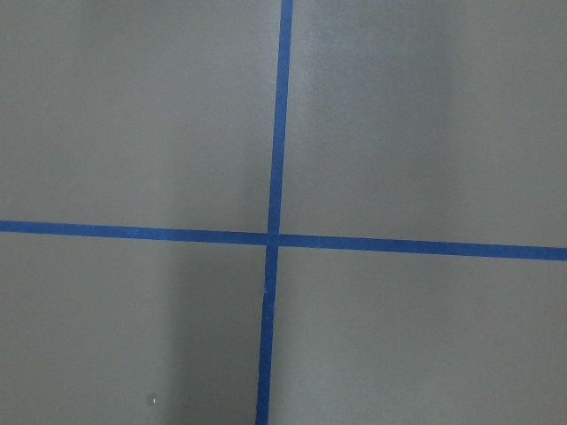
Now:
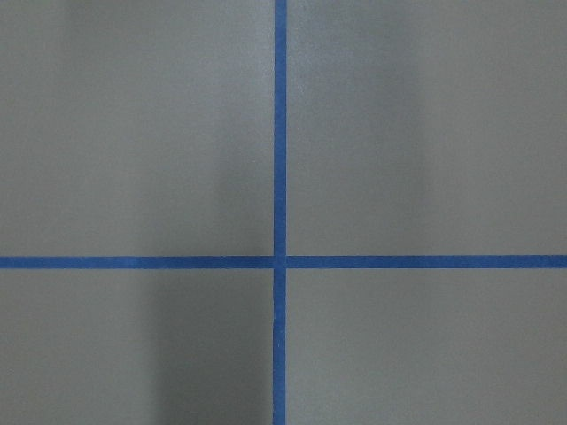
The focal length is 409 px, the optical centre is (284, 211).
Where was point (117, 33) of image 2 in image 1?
[133, 17]
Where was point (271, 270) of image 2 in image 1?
[264, 247]
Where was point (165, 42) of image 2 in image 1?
[177, 27]
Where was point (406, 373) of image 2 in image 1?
[388, 352]
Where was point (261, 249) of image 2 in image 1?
[255, 226]
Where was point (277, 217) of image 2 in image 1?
[273, 196]
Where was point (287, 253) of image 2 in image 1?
[280, 232]
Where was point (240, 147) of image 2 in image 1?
[241, 129]
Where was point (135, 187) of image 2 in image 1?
[141, 162]
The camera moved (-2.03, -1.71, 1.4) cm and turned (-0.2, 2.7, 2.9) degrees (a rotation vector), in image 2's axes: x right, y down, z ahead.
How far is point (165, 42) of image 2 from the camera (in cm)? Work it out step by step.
Same point in image 1: (177, 27)
Lens distortion: small
Without the rotation = (177, 27) rotated by (0.2, -2.7, -2.9) degrees = (147, 29)
Disparity in x = 147 − 165 = -18 px
Pixels from centre = 147 − 284 = -137 px
Depth = (focal length × move right − pixels from centre × move ahead) ÷ disparity = (409 × (-2.03) − (-137) × 1.4) ÷ (-18) = (-830.27 − (-191.8)) ÷ (-18) = -638.47 ÷ (-18) = 35.5 cm
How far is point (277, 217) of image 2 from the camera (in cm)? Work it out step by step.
Same point in image 1: (273, 196)
Lens distortion: small
Without the rotation = (273, 196) rotated by (0.2, -2.7, -2.9) degrees = (253, 196)
Disparity in x = 253 − 277 = -24 px
Pixels from centre = 253 − 284 = -31 px
Depth = (focal length × move right − pixels from centre × move ahead) ÷ disparity = (409 × (-2.03) − (-31) × 1.4) ÷ (-24) = (-830.27 − (-43.4)) ÷ (-24) = -786.87 ÷ (-24) = 32.8 cm
